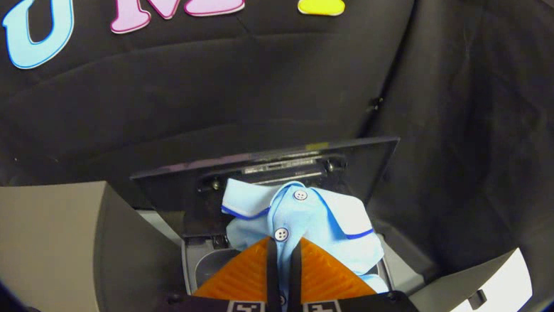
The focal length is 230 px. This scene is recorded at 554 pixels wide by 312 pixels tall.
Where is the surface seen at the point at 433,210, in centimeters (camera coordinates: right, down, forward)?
(64.1, 26.9, 77.9)

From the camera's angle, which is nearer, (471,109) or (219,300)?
(219,300)

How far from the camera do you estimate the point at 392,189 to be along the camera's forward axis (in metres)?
0.97

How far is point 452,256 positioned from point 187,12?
54.18 inches

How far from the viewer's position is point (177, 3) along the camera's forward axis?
41.5 centimetres

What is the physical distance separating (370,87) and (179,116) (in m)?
0.69

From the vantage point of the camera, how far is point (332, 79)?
28.90 inches

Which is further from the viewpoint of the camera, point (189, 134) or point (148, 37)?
point (189, 134)

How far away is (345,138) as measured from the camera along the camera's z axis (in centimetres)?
99.5

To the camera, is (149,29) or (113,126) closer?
(149,29)

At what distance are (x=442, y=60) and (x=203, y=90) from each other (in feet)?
2.53

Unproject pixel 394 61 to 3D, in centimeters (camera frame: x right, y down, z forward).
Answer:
(44.0, -40.4, 72.5)

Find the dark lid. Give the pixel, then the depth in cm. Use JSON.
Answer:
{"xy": [169, 186], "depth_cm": 29.0}

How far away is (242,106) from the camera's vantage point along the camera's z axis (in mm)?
723

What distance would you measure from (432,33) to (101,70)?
3.354 ft

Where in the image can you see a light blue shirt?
(302,220)

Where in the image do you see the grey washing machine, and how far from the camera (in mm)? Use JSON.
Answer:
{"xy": [197, 257], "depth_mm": 396}

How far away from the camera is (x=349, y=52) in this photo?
664 mm

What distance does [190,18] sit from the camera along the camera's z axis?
462 mm

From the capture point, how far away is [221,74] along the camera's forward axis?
0.62m

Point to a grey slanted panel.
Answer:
(55,250)
